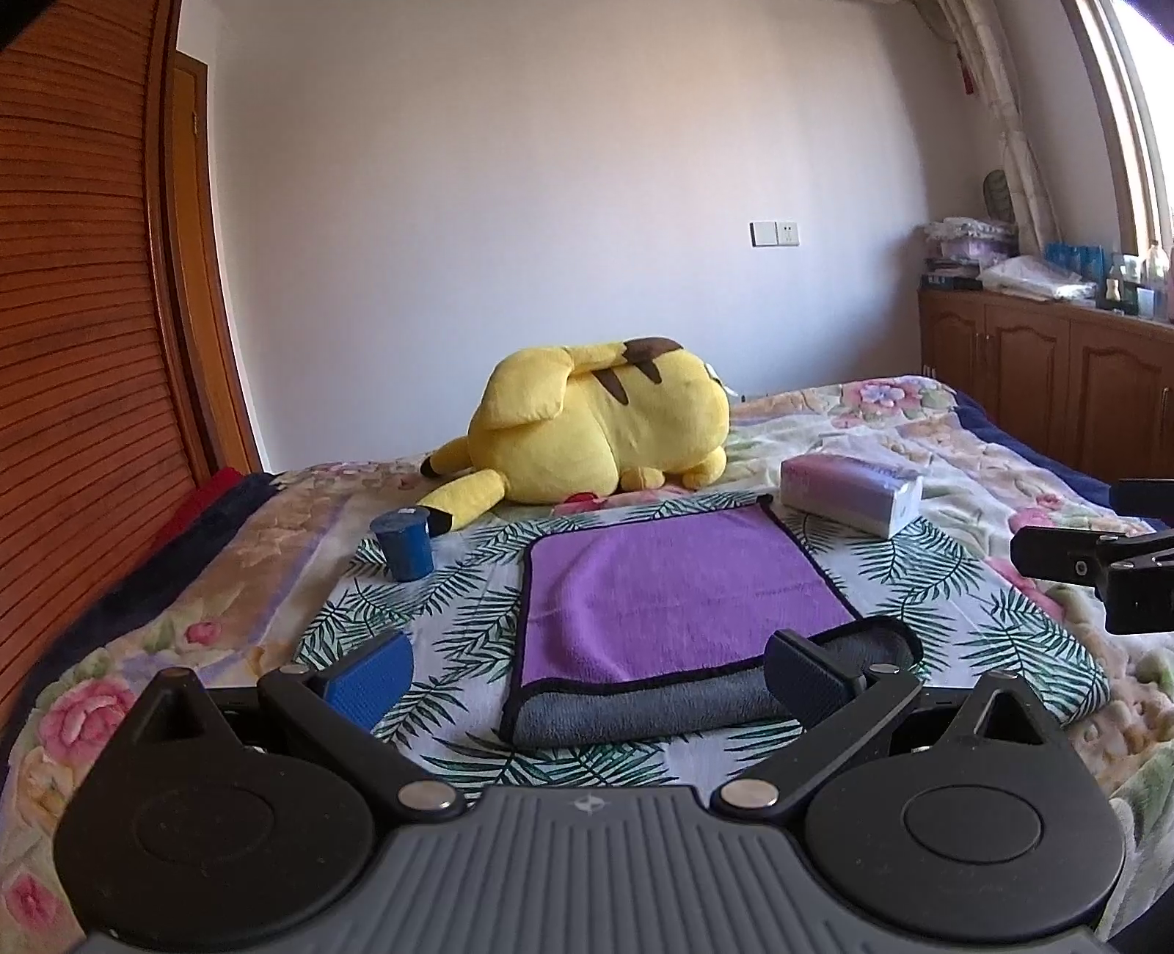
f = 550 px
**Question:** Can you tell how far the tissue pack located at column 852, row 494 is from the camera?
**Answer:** Maybe 536 millimetres.

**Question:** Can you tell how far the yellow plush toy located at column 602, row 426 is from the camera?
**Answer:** Maybe 750 millimetres.

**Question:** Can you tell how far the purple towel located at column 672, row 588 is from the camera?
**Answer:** Maybe 485 millimetres.

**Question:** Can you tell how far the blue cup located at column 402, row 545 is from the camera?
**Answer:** Maybe 543 millimetres.

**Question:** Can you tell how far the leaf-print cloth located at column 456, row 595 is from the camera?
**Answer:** Maybe 526 millimetres.

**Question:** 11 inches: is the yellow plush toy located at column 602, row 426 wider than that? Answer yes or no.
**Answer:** No.

